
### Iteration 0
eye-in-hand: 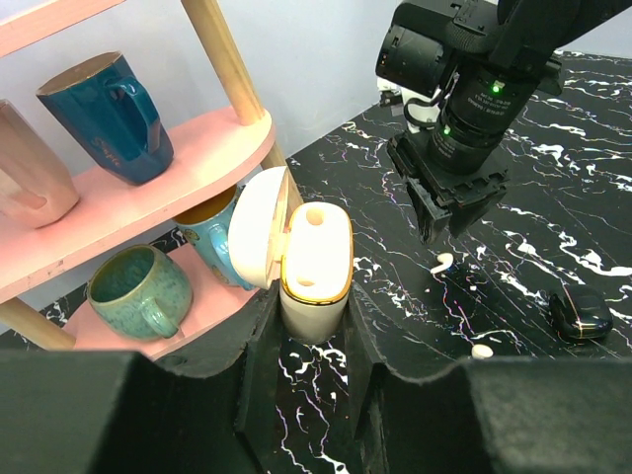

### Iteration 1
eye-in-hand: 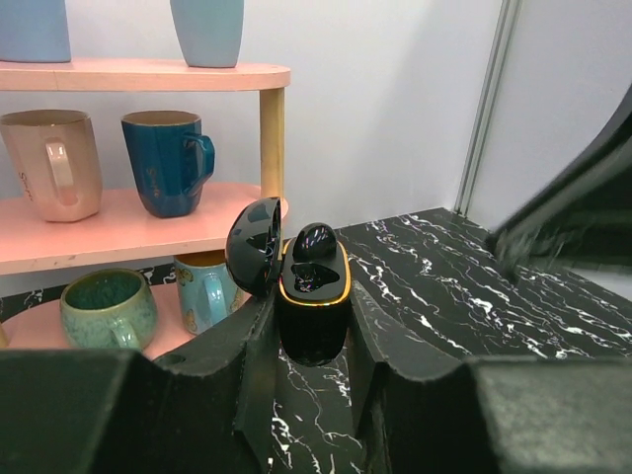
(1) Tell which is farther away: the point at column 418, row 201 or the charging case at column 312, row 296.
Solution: The point at column 418, row 201.
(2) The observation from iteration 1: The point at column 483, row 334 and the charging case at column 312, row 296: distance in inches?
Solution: 21.9 inches.
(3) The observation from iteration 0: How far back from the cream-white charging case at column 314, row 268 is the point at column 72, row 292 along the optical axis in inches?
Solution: 20.8 inches.
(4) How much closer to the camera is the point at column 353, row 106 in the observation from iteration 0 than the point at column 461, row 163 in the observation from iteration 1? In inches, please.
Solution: 10.0 inches.
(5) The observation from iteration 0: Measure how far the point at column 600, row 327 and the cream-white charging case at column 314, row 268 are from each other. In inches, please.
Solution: 13.0 inches.
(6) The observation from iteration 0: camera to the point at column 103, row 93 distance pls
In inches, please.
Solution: 12.9 inches.
